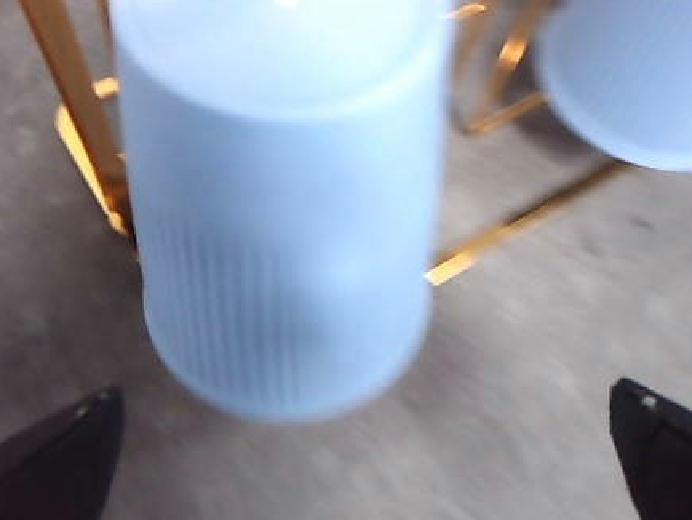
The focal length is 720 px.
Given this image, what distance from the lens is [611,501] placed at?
24.4cm

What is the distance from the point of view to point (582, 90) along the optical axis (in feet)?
0.807

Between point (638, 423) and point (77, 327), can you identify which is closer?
point (638, 423)

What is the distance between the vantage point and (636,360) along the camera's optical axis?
26.3cm

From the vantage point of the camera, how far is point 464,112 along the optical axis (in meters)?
0.297

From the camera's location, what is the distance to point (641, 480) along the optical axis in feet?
0.390

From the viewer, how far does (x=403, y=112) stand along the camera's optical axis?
0.410ft

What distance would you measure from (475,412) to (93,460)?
0.520ft

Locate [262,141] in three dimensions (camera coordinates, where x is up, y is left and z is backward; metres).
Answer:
(0.019, 0.013, -0.117)

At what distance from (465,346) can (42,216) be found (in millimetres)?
158

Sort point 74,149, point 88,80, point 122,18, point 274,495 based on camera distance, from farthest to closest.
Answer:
point 74,149
point 274,495
point 88,80
point 122,18

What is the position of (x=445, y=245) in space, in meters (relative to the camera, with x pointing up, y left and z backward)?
(0.005, -0.038, -0.274)

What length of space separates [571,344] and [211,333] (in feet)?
0.479

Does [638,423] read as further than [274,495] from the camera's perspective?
No

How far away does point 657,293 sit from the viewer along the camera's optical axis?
27.5 cm

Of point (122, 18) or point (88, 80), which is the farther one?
point (88, 80)

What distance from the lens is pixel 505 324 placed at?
0.264 m

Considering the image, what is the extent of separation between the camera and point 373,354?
183 mm

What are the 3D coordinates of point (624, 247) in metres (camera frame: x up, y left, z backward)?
(0.005, -0.109, -0.280)

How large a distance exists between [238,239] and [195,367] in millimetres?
63

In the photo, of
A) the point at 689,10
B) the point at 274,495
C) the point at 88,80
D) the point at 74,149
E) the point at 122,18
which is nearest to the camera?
the point at 122,18

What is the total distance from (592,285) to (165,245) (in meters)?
0.176

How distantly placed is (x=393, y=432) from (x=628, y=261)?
0.115 m
